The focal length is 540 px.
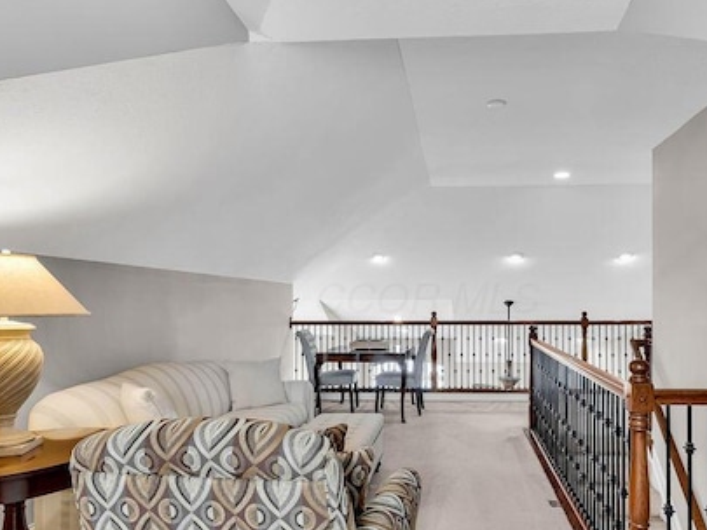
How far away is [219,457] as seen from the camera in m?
1.49

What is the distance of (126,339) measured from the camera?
4159 mm

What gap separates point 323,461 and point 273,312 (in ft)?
19.1

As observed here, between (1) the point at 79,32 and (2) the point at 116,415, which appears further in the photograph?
(2) the point at 116,415

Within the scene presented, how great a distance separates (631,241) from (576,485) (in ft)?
17.8

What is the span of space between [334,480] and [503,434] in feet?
13.9

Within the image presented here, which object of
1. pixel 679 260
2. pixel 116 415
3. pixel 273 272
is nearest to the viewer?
pixel 116 415

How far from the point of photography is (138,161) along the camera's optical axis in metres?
3.07

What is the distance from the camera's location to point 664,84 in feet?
11.1

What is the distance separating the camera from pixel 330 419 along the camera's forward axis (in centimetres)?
432

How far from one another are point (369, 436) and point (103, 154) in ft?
8.05

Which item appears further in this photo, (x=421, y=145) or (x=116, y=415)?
(x=421, y=145)

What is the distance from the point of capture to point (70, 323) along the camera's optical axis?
11.6 ft

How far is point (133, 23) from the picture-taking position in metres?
1.96

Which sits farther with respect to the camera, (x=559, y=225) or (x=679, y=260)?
(x=559, y=225)

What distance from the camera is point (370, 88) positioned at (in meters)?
3.69

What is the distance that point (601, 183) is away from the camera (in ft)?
21.5

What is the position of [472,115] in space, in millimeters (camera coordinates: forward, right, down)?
(4257, 956, -1179)

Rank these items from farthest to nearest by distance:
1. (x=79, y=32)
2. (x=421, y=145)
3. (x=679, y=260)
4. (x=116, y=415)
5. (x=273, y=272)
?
(x=273, y=272)
(x=421, y=145)
(x=679, y=260)
(x=116, y=415)
(x=79, y=32)

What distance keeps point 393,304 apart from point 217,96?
293 inches

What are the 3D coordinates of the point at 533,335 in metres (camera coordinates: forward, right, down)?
(5.18, 1.81, 0.71)

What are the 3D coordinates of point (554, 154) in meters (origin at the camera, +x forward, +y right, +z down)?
(5.23, 2.02, -1.11)

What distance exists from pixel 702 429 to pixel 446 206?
4.48 meters
